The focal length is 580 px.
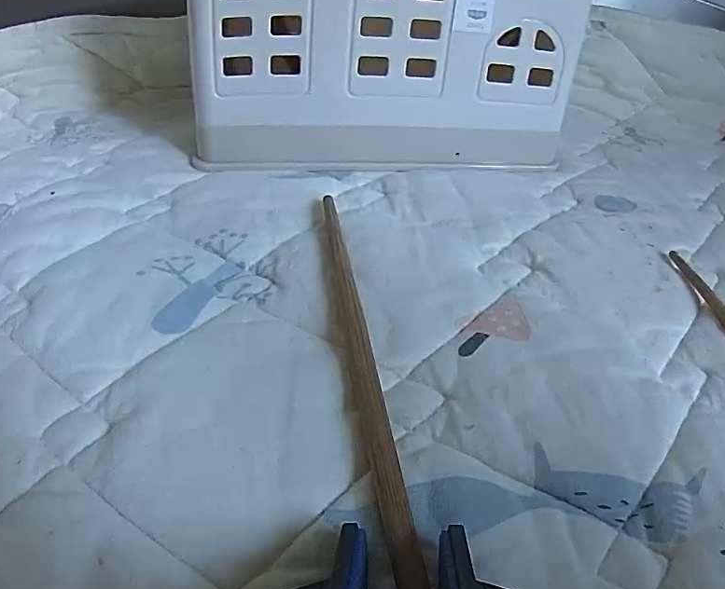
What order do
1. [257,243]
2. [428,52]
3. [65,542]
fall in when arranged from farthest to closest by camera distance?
[428,52]
[257,243]
[65,542]

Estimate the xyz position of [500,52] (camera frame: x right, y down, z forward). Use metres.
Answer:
(0.063, -0.118, 0.254)

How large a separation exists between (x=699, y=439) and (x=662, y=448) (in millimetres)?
15

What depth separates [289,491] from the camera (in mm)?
131

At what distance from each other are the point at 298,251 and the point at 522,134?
14.3cm

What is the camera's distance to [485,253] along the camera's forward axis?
0.22 metres

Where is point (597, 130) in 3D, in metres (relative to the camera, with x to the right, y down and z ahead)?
(0.157, -0.118, 0.361)

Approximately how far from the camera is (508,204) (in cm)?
25.6

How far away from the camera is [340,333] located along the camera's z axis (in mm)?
177

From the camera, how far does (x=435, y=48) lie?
24.8 centimetres

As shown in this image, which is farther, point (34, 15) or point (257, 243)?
point (34, 15)

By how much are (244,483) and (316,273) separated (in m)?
0.09

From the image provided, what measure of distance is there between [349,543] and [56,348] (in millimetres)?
120

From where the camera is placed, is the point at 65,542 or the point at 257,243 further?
the point at 257,243

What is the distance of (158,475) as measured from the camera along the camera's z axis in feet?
0.43

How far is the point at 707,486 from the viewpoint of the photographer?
0.434ft

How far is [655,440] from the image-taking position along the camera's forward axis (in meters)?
0.15

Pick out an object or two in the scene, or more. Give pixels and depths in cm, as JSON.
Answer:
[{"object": "holder", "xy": [381, 29], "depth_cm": 24.1}, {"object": "chopstick", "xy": [390, 486], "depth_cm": 13.1}, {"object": "quilted mat", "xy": [45, 374], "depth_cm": 15.9}]
